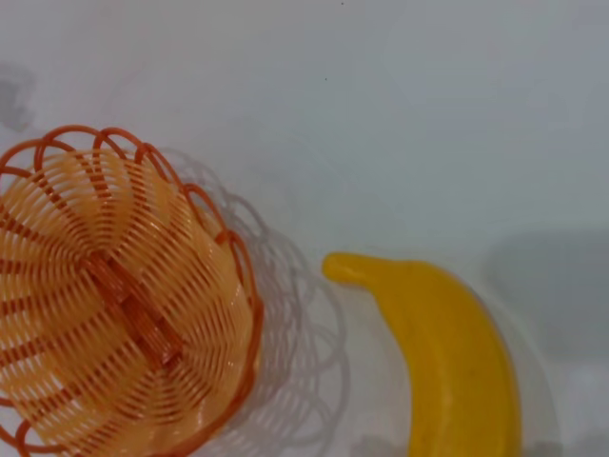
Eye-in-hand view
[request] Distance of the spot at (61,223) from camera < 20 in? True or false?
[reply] True
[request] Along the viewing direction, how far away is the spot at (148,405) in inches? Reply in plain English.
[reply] The z-distance from the camera to the spot at (148,405) is 9.9 in.
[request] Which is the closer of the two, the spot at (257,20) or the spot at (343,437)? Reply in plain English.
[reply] Of the two, the spot at (257,20) and the spot at (343,437), the one nearest the camera is the spot at (343,437).
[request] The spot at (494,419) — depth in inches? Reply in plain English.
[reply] The distance from the camera to the spot at (494,419) comes out to 7.4 in.
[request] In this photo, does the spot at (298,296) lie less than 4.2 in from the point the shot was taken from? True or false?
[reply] False
